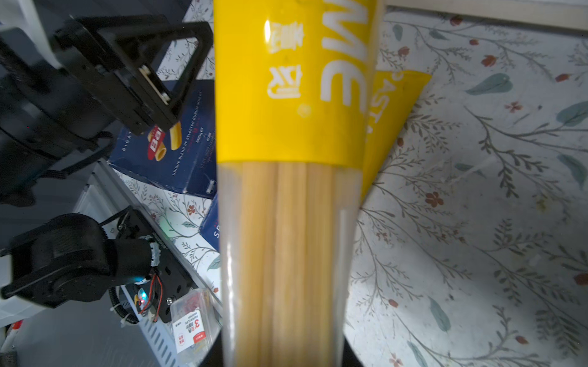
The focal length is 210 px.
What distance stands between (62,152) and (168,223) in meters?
0.21

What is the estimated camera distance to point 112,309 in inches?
13.43

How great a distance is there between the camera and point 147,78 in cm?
14.0

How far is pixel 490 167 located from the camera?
0.20 metres

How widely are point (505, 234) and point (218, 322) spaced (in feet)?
1.05

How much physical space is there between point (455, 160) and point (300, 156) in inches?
8.32

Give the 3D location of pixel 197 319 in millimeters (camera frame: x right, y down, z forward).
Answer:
(-120, 158, 258)

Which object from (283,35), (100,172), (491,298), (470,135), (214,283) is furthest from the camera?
(100,172)

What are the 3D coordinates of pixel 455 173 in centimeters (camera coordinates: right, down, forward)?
(15.2, -0.9, 20.7)

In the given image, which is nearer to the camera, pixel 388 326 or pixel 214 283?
pixel 388 326

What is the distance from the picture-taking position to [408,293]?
205 mm

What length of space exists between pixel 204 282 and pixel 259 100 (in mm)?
304

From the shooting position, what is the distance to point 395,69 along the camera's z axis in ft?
0.81

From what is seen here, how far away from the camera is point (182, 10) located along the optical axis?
1.569 ft

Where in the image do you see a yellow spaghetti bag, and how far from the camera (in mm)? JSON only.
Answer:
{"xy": [291, 157], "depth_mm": 62}

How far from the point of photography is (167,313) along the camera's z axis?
0.30 meters

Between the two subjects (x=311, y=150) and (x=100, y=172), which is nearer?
(x=311, y=150)

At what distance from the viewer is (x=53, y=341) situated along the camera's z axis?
41.1cm
